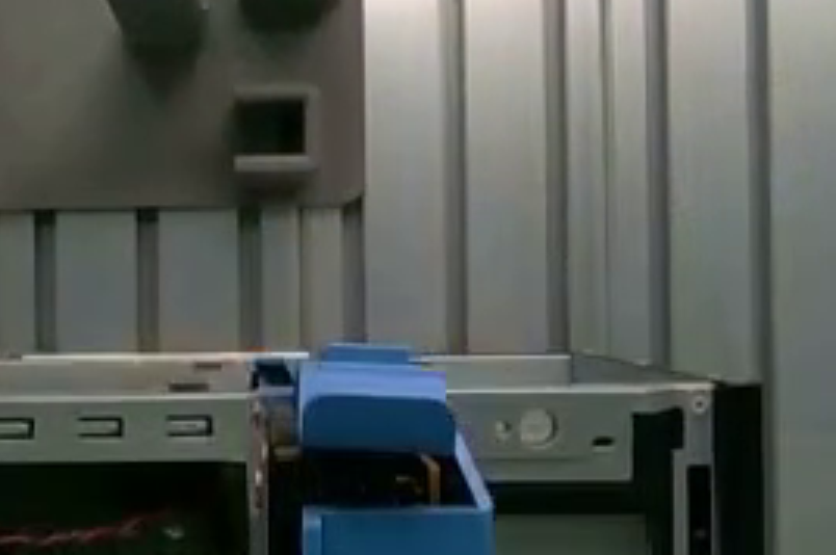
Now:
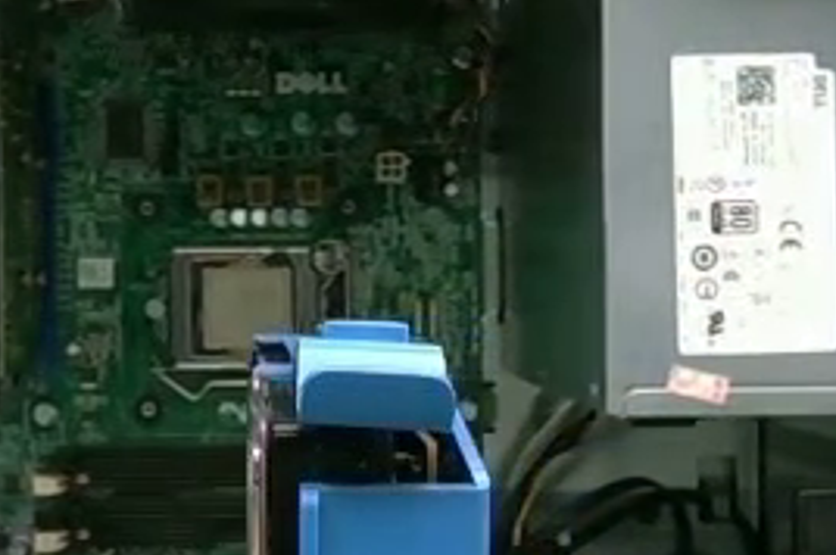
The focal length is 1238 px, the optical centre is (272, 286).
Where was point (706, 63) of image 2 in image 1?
out of view
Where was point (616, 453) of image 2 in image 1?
out of view
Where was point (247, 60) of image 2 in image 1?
hidden
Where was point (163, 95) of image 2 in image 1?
out of view
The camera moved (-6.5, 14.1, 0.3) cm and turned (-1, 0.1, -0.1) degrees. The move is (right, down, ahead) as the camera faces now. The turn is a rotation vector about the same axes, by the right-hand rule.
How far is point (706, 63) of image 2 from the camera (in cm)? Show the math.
Same point in image 1: out of view, so can't triangulate
Estimated depth ~ 31.9 cm
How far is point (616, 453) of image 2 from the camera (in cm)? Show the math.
Same point in image 1: out of view, so can't triangulate
Estimated depth ~ 46.7 cm
